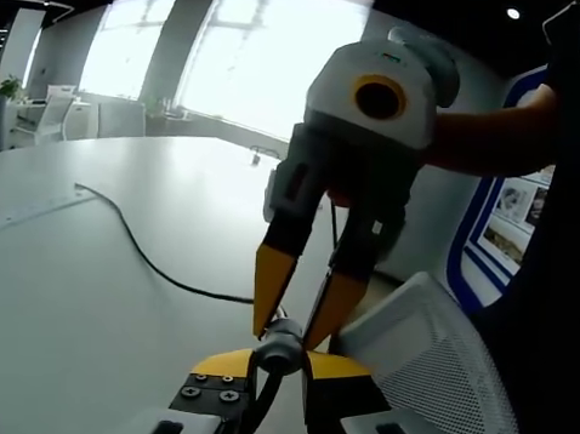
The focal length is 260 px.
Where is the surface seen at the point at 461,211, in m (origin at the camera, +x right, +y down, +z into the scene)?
(1.533, -0.078, 1.927)

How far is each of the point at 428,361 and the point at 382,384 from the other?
0.213 ft

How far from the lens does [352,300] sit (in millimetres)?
131

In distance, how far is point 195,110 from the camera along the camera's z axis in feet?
8.869

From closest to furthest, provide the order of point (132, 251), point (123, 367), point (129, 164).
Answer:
point (123, 367) < point (132, 251) < point (129, 164)

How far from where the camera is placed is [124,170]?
69.0 cm

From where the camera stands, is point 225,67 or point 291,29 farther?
point 225,67

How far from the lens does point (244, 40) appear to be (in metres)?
2.371

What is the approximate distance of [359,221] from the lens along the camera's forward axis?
0.474 ft

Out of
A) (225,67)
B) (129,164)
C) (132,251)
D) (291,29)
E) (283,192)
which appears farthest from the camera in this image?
(225,67)

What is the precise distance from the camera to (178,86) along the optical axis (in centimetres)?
264.9

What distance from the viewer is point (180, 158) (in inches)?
41.71

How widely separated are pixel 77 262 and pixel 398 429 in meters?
0.424

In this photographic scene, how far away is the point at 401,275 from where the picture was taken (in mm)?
2337

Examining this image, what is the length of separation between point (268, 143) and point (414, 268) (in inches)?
73.94

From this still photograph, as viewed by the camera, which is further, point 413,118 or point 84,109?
point 84,109

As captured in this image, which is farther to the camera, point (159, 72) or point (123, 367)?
point (159, 72)

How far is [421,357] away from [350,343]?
12.7 cm

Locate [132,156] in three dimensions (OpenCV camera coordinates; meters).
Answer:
(-0.606, -0.246, 0.848)

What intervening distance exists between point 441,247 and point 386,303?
215.3cm

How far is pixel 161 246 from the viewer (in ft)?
1.374

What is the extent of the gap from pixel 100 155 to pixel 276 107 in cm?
201.8

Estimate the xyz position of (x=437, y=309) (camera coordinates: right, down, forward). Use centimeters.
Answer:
(18.3, 11.0, 26.4)
